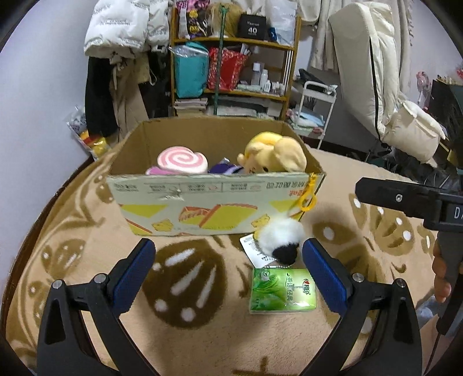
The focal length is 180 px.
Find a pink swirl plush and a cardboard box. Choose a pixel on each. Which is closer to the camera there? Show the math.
Pink swirl plush: pixel (179, 159), depth ≈ 26.2 cm
Cardboard box: pixel (211, 204), depth ≈ 19.3 cm
Compare the depths: 19.3 < 26.2
Closer to the camera: cardboard box
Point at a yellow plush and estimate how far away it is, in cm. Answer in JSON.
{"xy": [270, 151], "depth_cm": 17.6}
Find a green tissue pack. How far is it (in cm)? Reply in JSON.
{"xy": [278, 290], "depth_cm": 16.7}
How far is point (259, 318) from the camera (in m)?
0.17
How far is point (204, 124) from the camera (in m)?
0.27
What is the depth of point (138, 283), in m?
0.08
